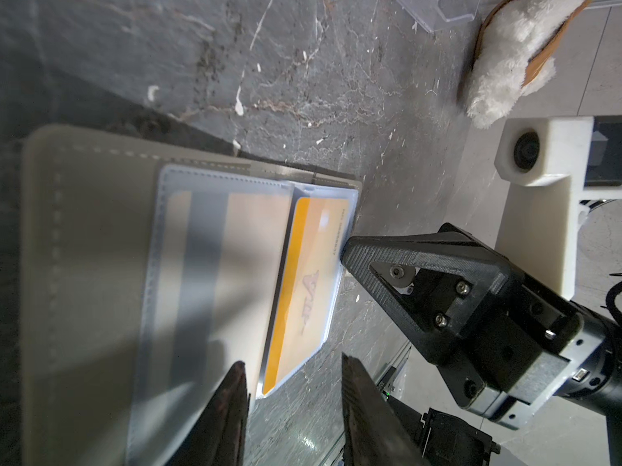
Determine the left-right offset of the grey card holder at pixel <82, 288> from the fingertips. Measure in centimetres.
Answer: 5.2 left
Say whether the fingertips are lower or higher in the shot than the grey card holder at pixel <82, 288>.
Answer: lower
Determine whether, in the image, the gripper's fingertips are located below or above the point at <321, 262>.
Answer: below
